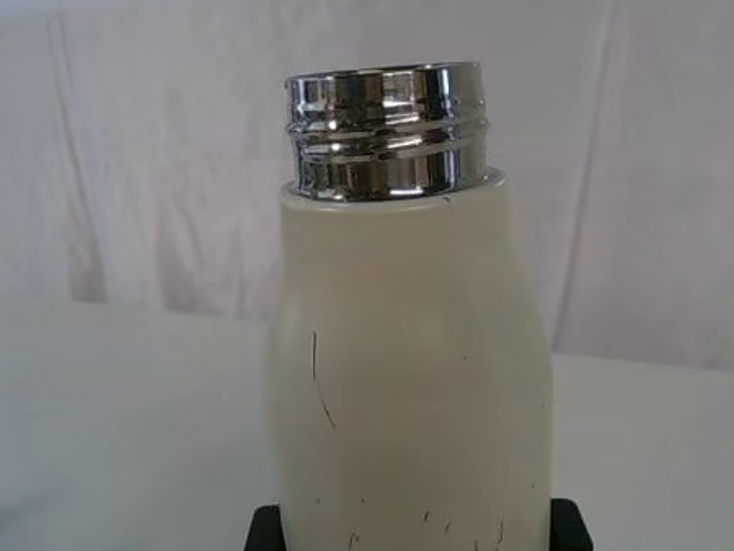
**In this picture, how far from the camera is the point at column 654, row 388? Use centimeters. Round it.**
Its depth is about 44 centimetres.

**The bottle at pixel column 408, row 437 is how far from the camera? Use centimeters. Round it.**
Looks like 11 centimetres.

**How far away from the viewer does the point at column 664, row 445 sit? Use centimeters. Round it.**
That's 38 centimetres.

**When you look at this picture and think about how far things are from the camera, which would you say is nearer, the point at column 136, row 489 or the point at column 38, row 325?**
The closer one is the point at column 136, row 489.

